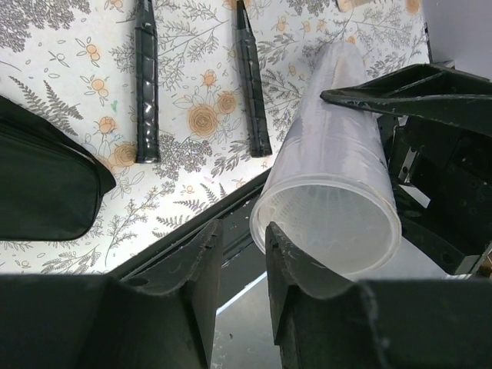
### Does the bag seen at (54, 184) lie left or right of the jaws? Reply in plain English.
Left, I think.

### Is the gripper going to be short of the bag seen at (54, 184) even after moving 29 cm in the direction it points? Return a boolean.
false

